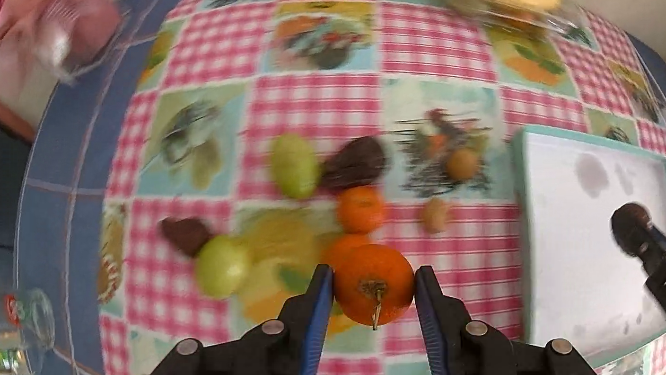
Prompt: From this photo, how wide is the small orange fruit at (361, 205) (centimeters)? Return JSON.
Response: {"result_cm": 3.4}

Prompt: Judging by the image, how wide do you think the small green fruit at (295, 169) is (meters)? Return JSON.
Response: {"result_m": 0.037}

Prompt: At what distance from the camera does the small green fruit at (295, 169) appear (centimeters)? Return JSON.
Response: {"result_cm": 20.5}

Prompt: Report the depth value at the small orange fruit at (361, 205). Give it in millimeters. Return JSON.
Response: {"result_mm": 205}

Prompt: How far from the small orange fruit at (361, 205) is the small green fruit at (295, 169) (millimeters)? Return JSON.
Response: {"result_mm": 54}

